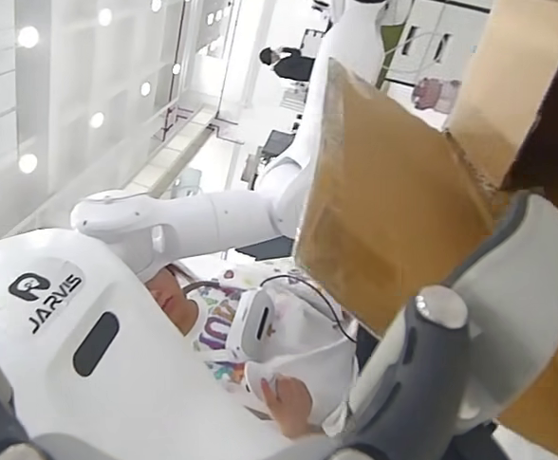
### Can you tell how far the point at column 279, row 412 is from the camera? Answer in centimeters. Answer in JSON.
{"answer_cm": 99.4}

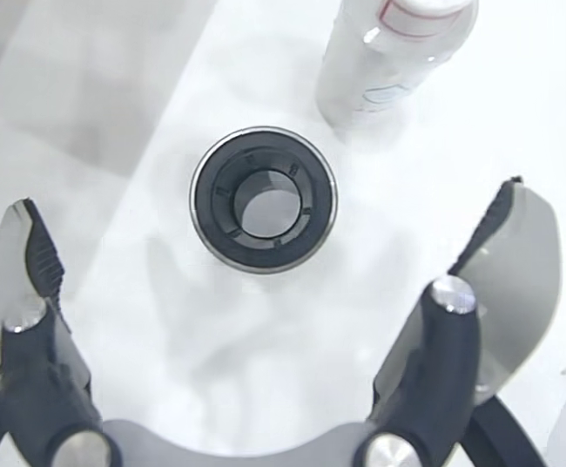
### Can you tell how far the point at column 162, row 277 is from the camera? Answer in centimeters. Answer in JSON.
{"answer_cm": 21.2}

